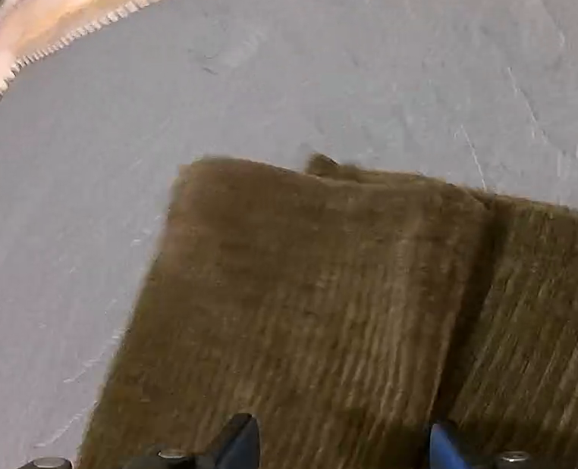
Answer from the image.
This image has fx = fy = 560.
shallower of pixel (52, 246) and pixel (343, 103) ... Pixel (343, 103).
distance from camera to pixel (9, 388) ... 0.430 metres.
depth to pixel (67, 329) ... 0.396 metres.
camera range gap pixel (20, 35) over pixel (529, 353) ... 1.021 metres.
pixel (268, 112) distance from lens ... 0.344 metres.
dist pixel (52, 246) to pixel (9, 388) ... 0.132 metres.
